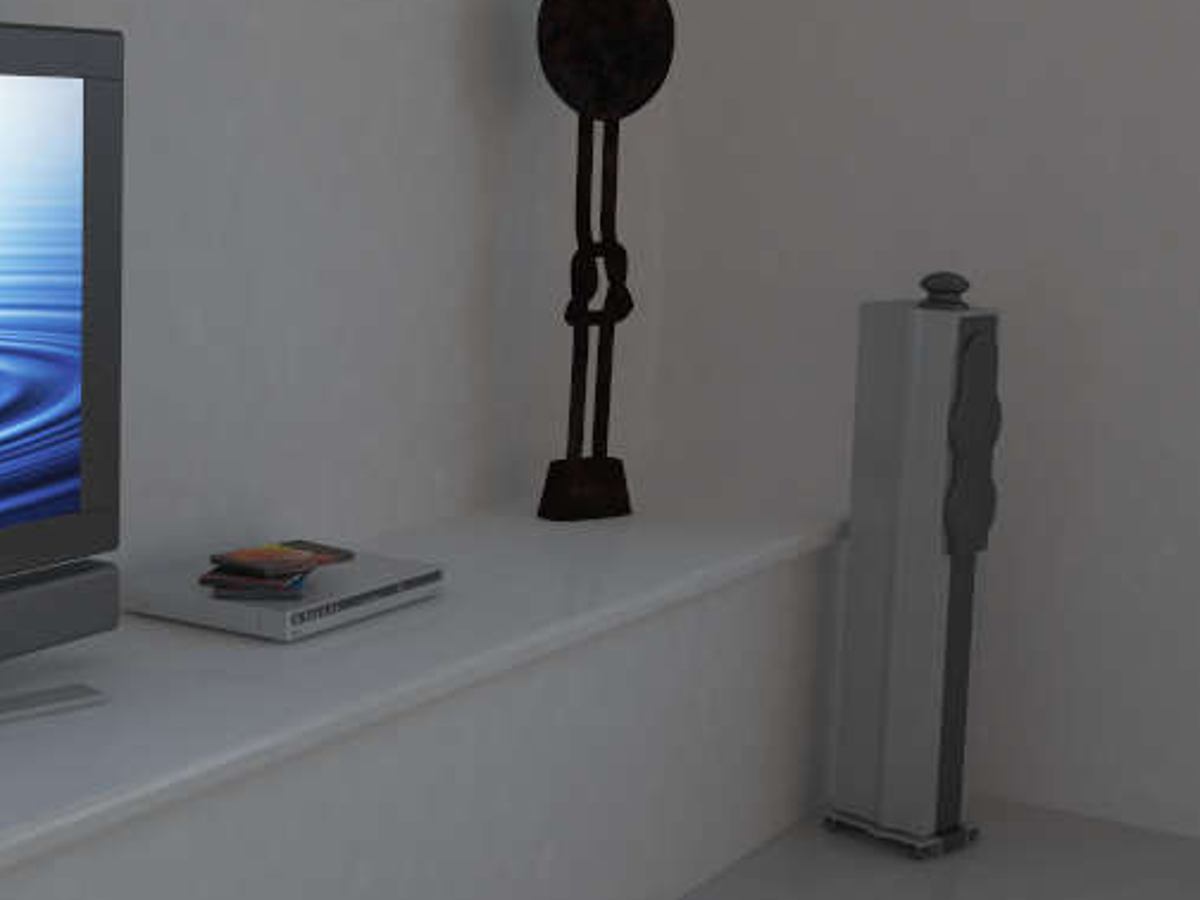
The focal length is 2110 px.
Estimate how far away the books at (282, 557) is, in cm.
343.6
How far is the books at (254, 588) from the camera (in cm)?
339.7
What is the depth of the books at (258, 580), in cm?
339.6
